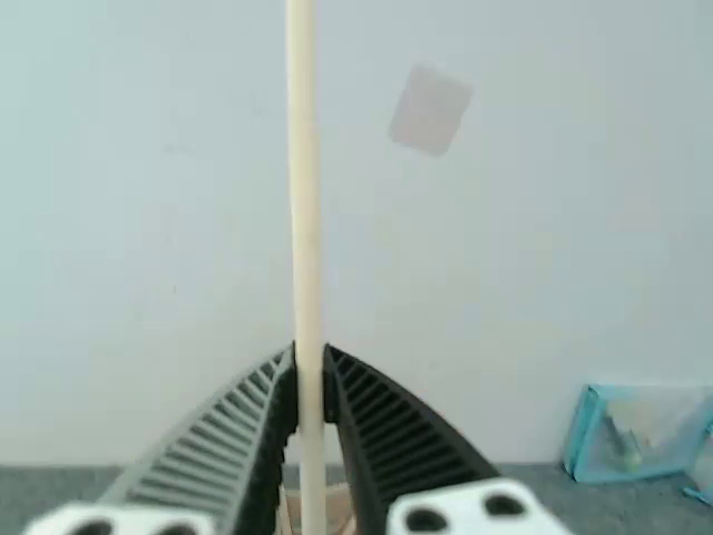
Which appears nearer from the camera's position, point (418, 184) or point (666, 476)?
point (418, 184)

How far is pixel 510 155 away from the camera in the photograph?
454 millimetres

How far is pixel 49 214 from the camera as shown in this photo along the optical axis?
364 mm

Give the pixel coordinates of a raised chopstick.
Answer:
(302,167)

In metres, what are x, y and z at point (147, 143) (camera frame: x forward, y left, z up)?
(0.363, 0.149, 0.090)

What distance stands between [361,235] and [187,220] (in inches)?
5.73

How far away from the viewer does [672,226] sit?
54.6cm

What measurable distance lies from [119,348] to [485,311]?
0.346m

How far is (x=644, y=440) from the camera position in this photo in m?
0.642

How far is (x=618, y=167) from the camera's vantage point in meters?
0.493

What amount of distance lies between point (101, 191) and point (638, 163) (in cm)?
48.4

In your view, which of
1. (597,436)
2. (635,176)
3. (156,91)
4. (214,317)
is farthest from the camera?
(597,436)

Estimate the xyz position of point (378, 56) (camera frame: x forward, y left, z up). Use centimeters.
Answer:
(38.5, -1.8, 16.2)

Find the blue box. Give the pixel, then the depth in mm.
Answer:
(637, 433), 633 mm

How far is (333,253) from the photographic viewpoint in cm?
44.3

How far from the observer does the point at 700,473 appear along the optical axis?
685 mm

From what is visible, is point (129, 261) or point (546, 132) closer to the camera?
point (129, 261)

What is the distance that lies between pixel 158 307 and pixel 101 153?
0.129 meters

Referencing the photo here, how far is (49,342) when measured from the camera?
1.322 feet
